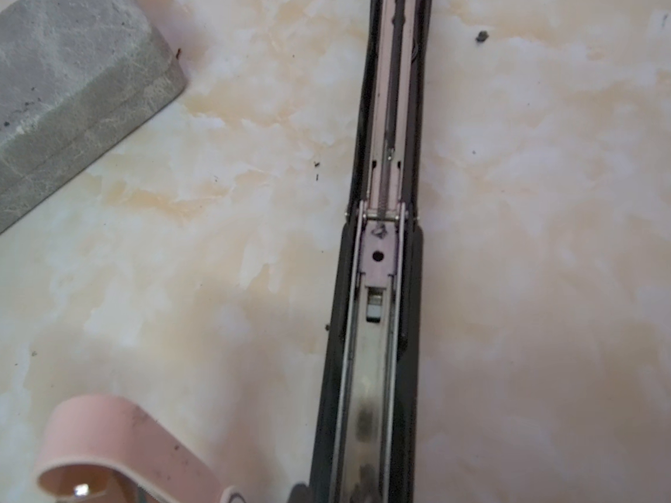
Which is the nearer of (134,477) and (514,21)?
(134,477)

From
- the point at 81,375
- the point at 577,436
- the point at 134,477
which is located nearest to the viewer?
the point at 134,477

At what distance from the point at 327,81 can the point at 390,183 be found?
76 mm

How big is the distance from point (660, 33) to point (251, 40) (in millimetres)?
183

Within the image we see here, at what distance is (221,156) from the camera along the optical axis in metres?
0.185

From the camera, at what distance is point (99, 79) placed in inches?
6.57

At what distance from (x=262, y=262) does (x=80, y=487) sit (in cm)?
9.7

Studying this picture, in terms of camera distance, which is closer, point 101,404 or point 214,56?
point 101,404

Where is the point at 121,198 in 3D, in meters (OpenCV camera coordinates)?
(-0.101, -0.022, 0.185)

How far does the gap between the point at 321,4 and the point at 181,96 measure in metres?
0.082

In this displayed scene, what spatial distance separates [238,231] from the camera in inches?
6.74

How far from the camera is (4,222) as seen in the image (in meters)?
0.184

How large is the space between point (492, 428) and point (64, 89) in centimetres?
20.6

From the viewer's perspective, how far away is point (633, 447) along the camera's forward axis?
0.127 metres

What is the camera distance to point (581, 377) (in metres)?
0.136

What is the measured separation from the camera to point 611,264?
147mm

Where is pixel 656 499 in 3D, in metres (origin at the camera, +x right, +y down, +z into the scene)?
(0.102, 0.074, 0.121)

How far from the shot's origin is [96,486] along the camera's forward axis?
0.084m

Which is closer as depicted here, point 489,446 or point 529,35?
point 489,446

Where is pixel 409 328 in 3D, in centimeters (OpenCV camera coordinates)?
(2.6, 2.6, 13.8)

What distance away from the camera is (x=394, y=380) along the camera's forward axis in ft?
0.412

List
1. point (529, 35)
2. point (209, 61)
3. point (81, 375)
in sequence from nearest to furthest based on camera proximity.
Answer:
point (81, 375) < point (529, 35) < point (209, 61)

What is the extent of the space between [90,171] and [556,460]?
0.746 ft
